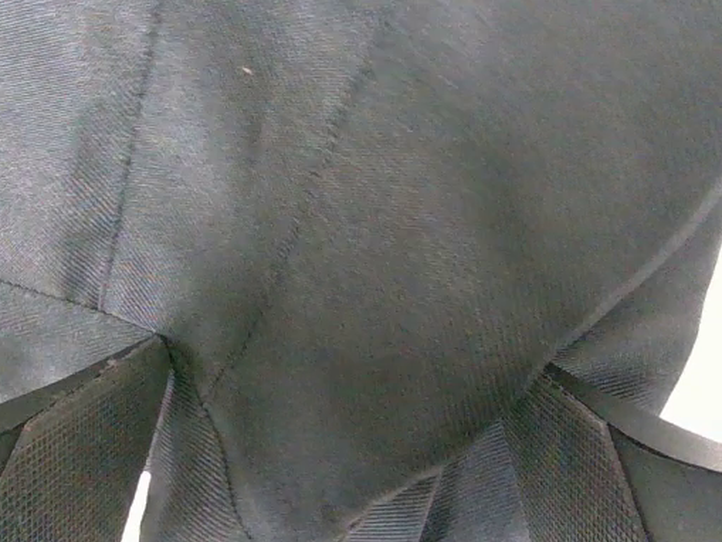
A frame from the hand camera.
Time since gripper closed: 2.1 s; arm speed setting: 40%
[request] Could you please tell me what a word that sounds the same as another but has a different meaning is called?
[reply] A homophone
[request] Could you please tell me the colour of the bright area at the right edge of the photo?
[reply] White
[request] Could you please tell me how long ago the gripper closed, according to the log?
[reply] The gripper closed 2.1 seconds ago.
[request] Please tell me the depth of the spot at [352, 229] as seen from the camera. Answer in mm.
[reply] about 114mm
[request] If you stretched a string from the point at [23, 30] straight to the spot at [352, 229], how long would it be, in mm?
[reply] about 80mm
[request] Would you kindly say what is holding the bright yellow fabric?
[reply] The fabric is actually dark grey or black; gripper fingers are at its edge.
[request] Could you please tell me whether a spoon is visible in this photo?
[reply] No, there is no spoon in view.
